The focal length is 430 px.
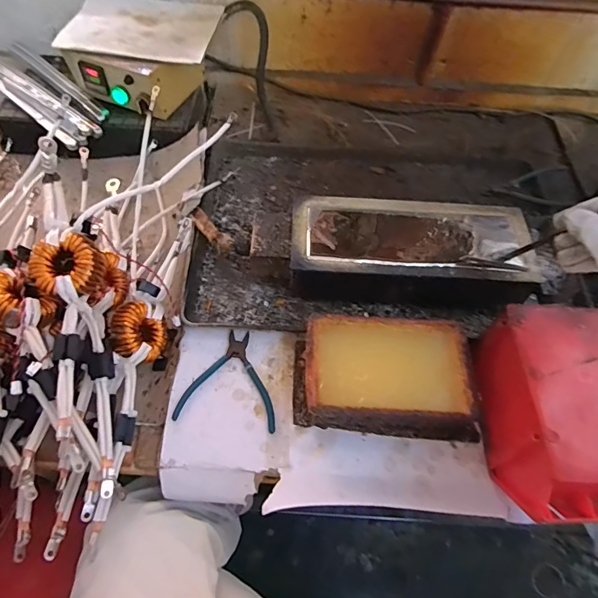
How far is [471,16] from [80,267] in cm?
85.4

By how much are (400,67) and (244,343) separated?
2.367ft

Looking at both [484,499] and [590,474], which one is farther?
[484,499]

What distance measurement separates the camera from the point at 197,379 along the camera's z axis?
1.851 feet

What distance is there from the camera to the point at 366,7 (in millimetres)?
869

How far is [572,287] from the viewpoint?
1.957 ft

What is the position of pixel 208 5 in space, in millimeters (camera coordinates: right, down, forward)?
(-175, -563, 865)

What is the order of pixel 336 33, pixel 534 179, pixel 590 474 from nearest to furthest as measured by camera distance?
pixel 590 474 → pixel 534 179 → pixel 336 33

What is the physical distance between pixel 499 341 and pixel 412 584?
955 mm

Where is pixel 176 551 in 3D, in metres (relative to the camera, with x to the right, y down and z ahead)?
(-0.142, 0.292, 0.478)

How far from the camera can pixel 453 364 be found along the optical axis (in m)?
0.530

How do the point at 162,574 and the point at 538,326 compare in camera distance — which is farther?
the point at 538,326

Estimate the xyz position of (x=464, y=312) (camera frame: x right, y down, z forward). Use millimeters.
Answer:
(245, 22, 641)

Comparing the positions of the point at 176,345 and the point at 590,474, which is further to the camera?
the point at 176,345

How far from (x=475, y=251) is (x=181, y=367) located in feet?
1.435

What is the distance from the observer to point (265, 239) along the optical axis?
0.616m

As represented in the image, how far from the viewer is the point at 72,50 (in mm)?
753

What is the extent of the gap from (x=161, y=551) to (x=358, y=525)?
858 millimetres

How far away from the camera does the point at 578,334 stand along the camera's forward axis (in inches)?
19.78

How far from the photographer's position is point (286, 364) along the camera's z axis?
1.925ft

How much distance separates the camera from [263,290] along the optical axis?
0.650m

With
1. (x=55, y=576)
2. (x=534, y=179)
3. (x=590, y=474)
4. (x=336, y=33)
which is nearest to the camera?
(x=590, y=474)

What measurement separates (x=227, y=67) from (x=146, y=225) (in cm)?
46.7
